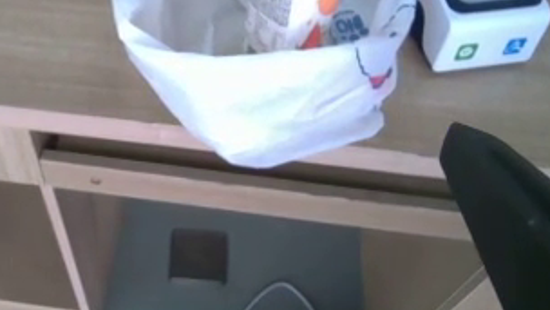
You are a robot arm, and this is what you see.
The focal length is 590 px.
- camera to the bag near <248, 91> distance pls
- 40.1 cm.
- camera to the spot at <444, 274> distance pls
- 82.5 cm.
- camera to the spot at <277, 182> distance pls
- 57.1 cm.
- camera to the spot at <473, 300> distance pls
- 76.5 cm.
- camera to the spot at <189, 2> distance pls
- 55.6 cm.
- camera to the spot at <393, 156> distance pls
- 50.0 cm.
